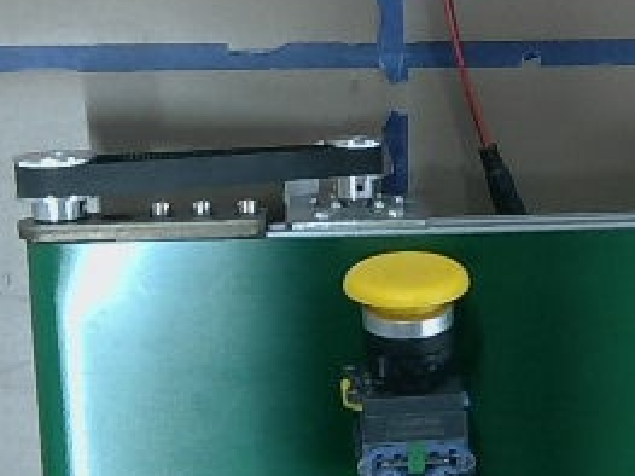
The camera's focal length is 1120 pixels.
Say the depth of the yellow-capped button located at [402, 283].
about 35 centimeters
